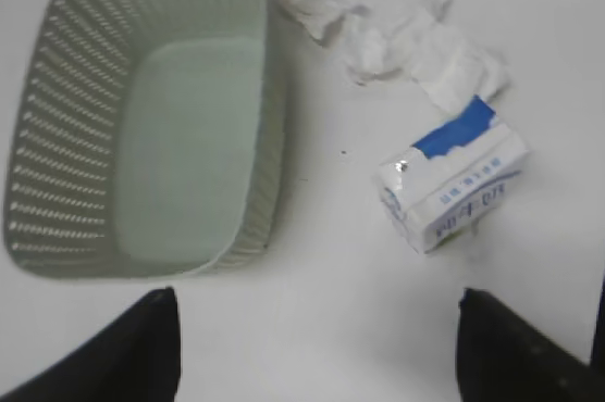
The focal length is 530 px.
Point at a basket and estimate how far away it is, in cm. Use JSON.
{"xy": [140, 114], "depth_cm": 41.6}
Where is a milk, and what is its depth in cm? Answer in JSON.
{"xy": [454, 186], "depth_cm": 25.1}
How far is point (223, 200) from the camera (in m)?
0.38
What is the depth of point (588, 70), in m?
0.35
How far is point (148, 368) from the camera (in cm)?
10.1
